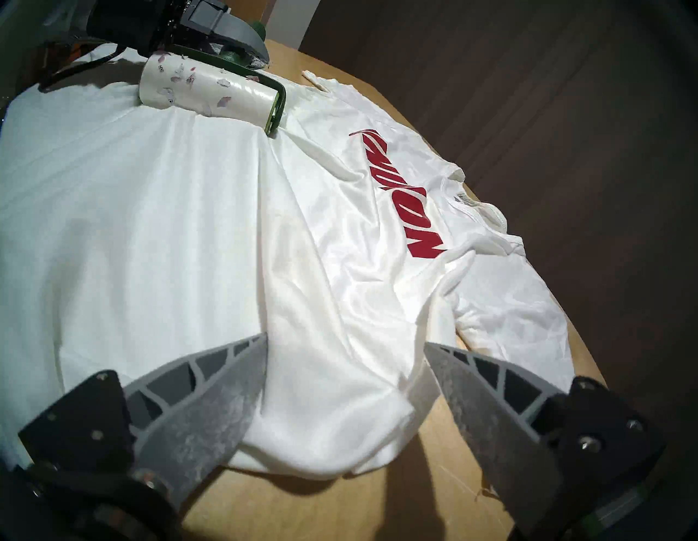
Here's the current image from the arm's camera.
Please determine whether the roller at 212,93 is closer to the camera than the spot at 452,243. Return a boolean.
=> True
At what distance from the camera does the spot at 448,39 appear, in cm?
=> 117.3 centimetres.
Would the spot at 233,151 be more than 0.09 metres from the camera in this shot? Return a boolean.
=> True
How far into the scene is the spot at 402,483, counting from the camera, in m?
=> 0.102 metres.
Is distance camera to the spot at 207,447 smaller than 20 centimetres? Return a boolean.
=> True
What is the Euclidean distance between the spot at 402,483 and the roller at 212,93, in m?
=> 0.283 metres.
